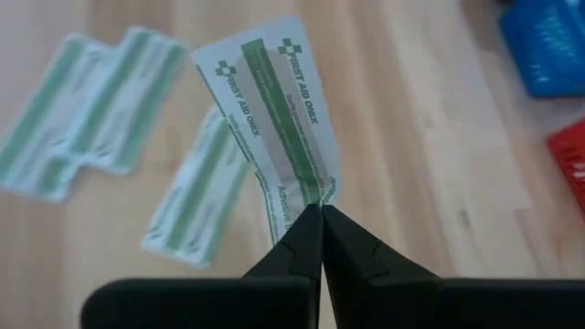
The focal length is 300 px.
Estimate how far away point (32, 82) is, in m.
0.154
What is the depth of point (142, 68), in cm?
17.4
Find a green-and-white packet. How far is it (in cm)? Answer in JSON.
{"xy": [257, 68], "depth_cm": 10.5}
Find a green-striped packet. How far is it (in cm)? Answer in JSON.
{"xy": [186, 229], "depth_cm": 15.5}
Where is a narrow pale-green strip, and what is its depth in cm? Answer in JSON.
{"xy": [101, 106], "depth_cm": 16.0}
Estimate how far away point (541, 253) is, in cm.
22.3
